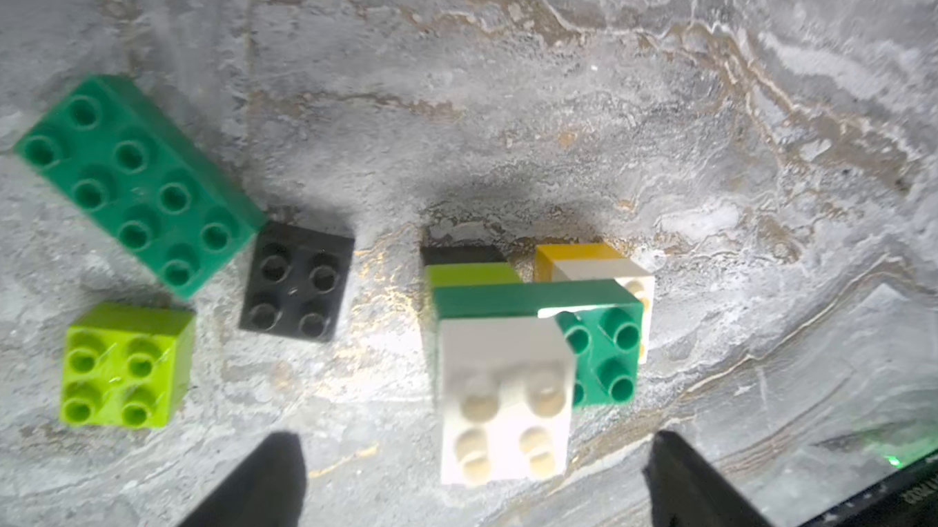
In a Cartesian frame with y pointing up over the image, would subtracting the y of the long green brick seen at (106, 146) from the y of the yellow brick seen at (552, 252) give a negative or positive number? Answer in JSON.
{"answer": "negative"}
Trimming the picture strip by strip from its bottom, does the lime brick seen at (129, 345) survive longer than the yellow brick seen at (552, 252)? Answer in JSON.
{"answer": "no"}
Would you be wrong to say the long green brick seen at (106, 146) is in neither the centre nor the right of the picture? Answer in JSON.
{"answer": "no"}
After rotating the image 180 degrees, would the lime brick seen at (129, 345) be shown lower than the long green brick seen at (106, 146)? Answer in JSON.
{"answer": "no"}
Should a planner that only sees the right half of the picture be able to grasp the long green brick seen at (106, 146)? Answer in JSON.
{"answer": "no"}
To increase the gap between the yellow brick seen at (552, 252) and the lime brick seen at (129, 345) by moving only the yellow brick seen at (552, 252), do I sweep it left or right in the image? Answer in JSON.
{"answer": "right"}
